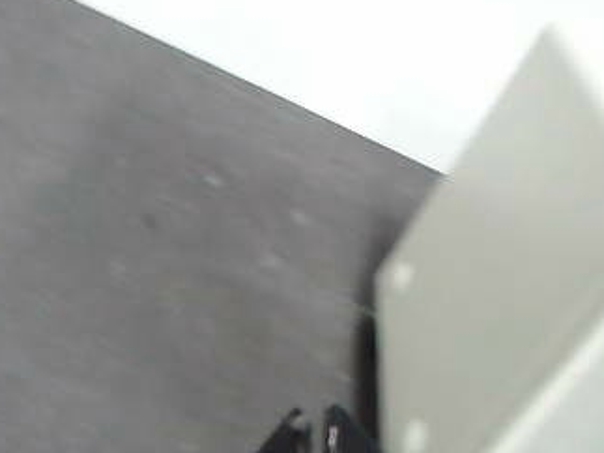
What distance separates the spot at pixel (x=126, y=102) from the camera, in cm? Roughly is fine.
roughly 61cm
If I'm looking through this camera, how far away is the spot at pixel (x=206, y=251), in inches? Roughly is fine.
roughly 20in
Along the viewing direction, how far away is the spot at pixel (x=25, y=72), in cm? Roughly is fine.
roughly 58cm
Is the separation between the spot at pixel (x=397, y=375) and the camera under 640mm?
yes
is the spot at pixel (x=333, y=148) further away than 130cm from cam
no
